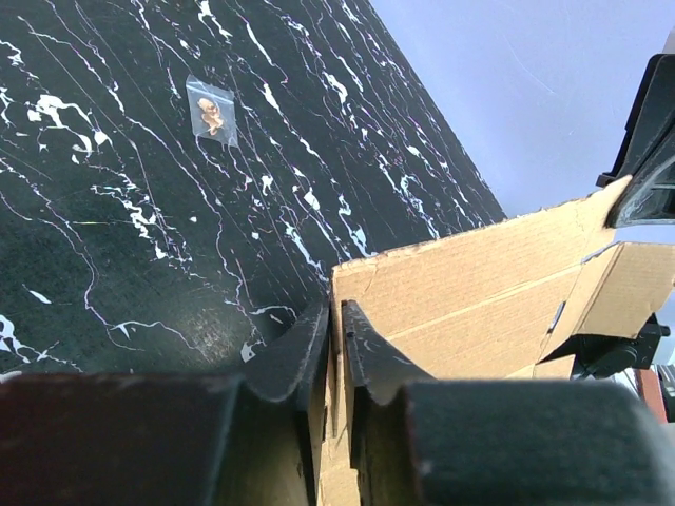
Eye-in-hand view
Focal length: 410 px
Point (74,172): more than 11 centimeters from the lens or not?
yes
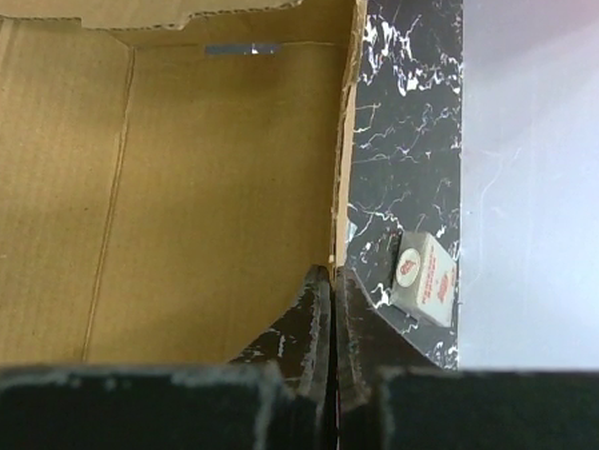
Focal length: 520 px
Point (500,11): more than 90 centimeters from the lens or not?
no
